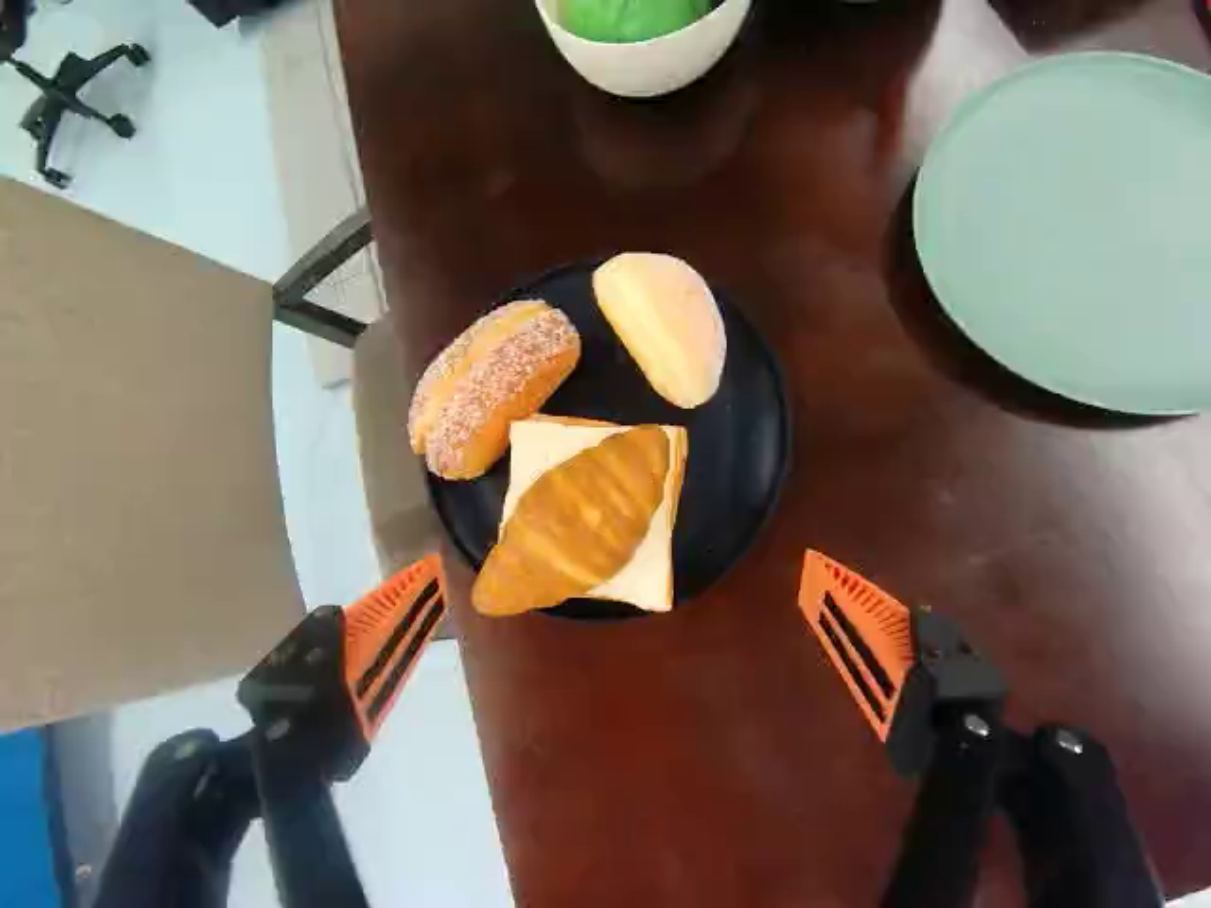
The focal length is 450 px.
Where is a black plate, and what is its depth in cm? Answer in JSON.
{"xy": [738, 462], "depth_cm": 29.7}
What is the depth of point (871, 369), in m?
0.298
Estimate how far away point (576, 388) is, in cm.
33.3
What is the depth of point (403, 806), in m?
1.006
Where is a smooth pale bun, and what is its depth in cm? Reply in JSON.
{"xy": [653, 297], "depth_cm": 27.0}
